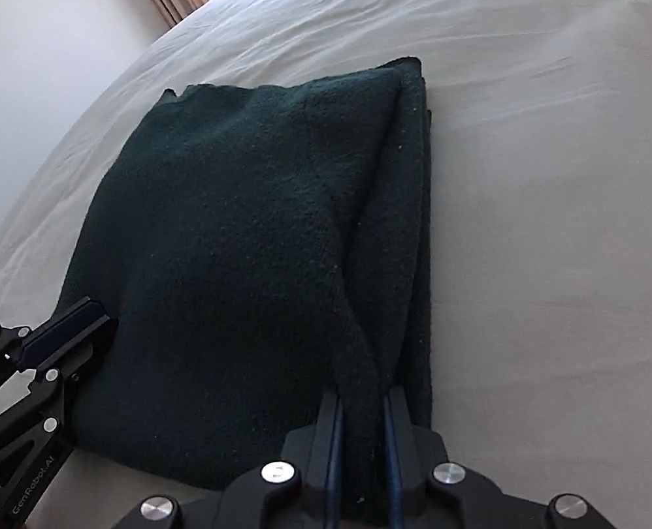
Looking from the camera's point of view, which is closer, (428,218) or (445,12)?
(428,218)

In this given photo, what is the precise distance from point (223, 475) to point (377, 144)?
0.17 meters

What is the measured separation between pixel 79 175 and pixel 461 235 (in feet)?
1.64

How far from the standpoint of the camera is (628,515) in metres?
0.08

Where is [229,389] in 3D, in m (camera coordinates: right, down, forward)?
(-0.039, 0.049, 0.153)

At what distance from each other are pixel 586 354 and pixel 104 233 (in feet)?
0.89

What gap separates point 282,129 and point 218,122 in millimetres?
70

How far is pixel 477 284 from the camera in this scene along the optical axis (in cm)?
15.2

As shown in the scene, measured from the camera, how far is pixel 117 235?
0.23 meters

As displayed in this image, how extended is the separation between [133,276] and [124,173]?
0.310ft

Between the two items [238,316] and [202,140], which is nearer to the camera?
[238,316]

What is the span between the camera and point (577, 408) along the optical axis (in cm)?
10.7

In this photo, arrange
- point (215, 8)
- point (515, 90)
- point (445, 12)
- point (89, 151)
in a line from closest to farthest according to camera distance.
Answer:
1. point (515, 90)
2. point (445, 12)
3. point (89, 151)
4. point (215, 8)

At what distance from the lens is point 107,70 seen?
1654 mm

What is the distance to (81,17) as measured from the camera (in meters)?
1.45

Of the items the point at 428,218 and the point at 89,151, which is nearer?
the point at 428,218

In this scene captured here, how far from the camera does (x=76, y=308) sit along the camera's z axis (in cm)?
20.6

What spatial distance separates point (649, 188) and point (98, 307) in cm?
29.9

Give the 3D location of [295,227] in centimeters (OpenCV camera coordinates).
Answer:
(-1.3, -1.6, 16.9)

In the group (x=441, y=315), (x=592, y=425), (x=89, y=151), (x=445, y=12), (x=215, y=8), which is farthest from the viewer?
(x=215, y=8)

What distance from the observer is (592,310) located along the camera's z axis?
0.12m

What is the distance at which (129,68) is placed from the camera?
842mm

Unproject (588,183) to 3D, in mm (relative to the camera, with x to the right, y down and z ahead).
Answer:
(121, -40, 157)
